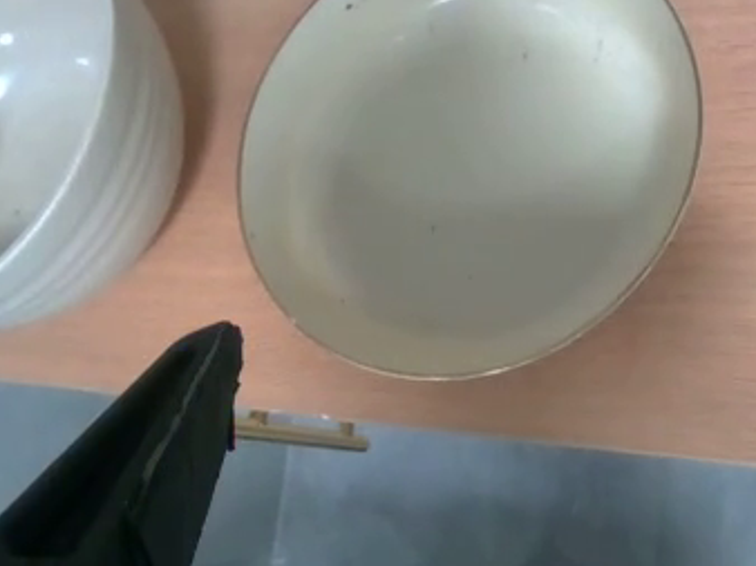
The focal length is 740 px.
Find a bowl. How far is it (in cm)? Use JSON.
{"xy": [470, 144], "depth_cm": 25.6}
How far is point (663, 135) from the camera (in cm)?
23.1
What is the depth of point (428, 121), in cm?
26.2
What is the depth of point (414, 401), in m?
0.24
